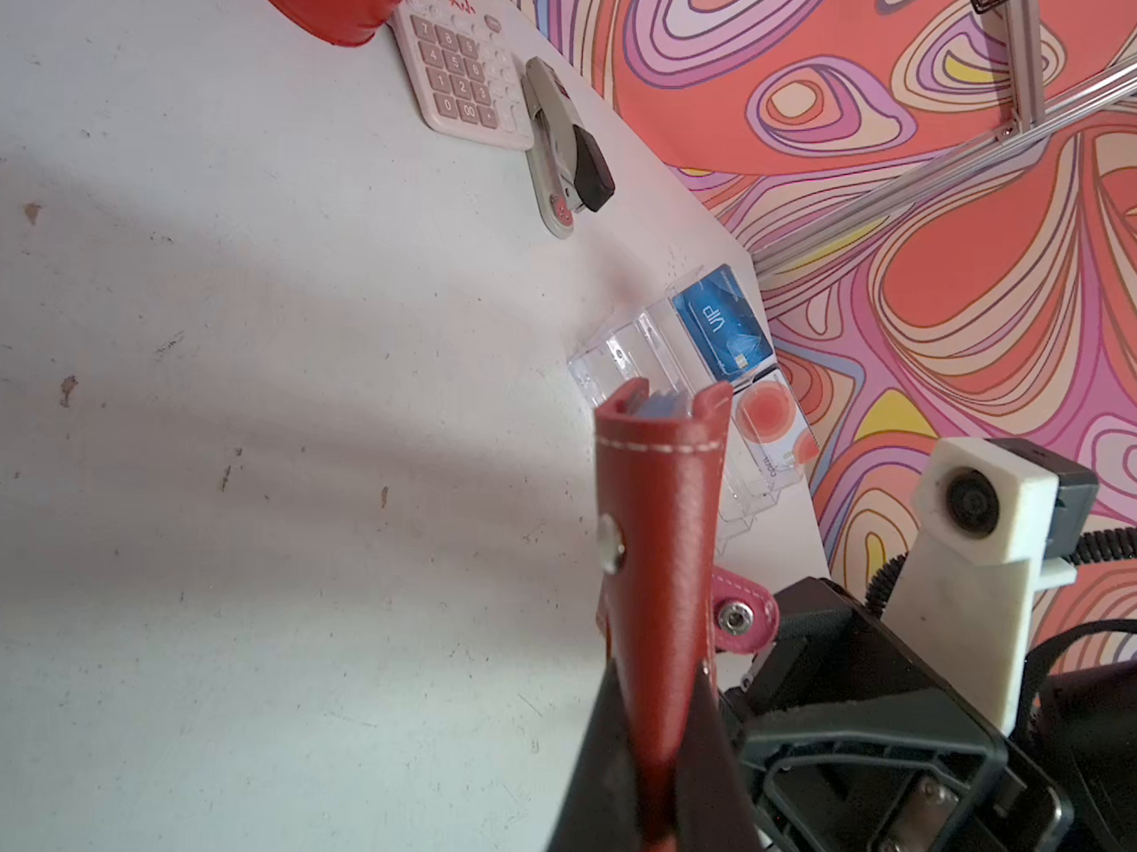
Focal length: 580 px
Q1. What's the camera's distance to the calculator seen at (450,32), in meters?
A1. 0.425 meters

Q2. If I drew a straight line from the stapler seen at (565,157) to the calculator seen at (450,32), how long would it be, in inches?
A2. 4.6 inches

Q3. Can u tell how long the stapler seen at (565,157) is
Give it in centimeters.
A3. 13.7 centimeters

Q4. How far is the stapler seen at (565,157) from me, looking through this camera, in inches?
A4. 19.1 inches

